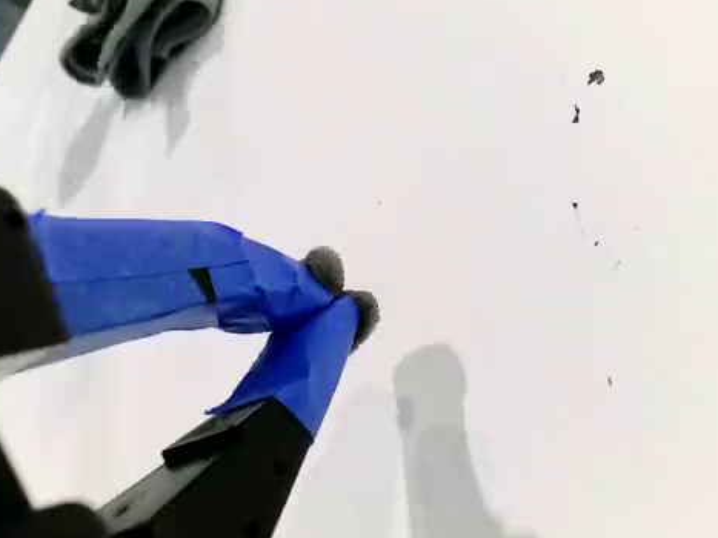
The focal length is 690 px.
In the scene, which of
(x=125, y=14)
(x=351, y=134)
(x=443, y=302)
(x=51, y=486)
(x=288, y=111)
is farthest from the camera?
(x=125, y=14)

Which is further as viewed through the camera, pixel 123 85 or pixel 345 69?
pixel 123 85

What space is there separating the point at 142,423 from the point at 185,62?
0.17 metres

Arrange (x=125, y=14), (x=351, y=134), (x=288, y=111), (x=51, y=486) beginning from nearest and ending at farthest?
(x=351, y=134) → (x=288, y=111) → (x=51, y=486) → (x=125, y=14)

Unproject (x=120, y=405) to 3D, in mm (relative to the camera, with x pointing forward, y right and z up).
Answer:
(261, -86, -49)

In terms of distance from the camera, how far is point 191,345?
9.24 inches

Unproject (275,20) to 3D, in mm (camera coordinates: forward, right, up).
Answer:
(267, -32, 96)

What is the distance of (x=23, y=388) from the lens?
34.7 centimetres

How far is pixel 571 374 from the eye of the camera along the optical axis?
0.13 m

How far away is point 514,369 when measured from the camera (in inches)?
5.36

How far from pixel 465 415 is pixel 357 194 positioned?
0.07 meters

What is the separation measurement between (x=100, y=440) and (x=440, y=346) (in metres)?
0.17

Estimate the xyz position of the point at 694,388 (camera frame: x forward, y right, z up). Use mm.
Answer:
(108, 53, -19)

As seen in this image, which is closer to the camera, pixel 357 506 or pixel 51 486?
pixel 357 506

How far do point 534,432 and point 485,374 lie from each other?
0.02 metres

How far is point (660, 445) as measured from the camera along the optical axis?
0.362 ft

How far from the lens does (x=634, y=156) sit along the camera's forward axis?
12.7cm

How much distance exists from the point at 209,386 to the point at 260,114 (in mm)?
99

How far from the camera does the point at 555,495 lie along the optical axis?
12.2 cm

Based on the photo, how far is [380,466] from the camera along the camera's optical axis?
15.8cm

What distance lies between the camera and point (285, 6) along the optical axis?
0.867 feet

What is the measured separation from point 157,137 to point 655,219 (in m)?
0.26

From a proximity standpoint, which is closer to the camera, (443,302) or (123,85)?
(443,302)
